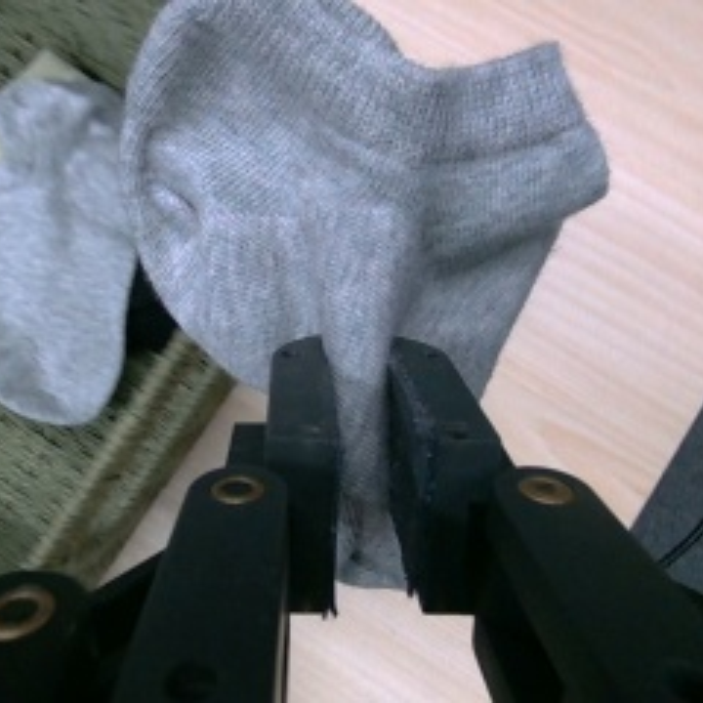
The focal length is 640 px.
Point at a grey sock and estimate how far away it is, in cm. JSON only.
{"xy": [45, 247], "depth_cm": 26.9}
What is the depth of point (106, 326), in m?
0.27
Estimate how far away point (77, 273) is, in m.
0.27
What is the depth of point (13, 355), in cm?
27.4
